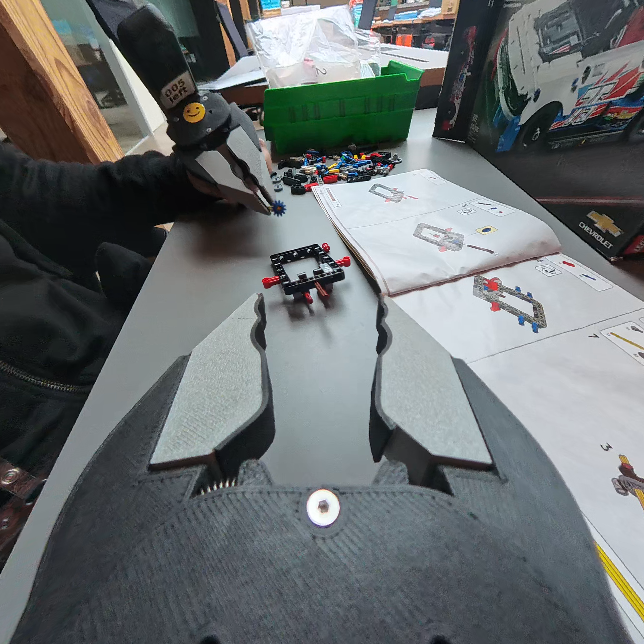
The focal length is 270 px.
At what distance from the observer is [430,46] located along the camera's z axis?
3.295m

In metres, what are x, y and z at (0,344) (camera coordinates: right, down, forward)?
(-0.237, 0.016, 0.199)

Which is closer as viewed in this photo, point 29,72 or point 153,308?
point 153,308

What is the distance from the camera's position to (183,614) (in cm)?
3.8

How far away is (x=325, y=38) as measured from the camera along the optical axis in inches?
20.98

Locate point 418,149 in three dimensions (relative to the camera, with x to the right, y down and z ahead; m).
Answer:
(0.181, -0.324, 0.507)

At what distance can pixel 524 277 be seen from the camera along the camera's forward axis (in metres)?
0.248

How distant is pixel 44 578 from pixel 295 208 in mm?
398

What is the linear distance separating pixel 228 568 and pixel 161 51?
36.7 centimetres

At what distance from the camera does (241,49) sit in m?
2.352

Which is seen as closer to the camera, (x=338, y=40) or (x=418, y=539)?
(x=418, y=539)

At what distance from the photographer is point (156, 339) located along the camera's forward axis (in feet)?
0.782

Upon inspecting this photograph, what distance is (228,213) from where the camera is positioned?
39.4cm

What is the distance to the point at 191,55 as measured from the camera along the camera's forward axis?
4929mm

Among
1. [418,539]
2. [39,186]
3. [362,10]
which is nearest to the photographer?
[418,539]

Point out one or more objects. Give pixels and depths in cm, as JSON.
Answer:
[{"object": "green bin", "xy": [341, 108], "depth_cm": 49.5}, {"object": "gear", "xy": [278, 208], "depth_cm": 23.7}, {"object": "worktop", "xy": [216, 265], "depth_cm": 30.8}, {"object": "instruction booklet", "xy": [453, 237], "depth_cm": 29.4}]

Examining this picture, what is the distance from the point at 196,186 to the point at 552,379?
1.430 ft

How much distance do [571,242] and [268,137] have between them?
513 mm
